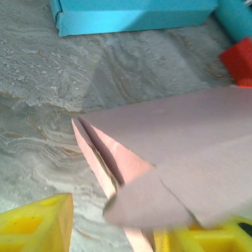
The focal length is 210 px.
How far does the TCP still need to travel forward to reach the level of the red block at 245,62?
about 20.1 cm
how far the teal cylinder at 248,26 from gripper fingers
about 30.1 cm
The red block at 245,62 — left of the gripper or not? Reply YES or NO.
NO
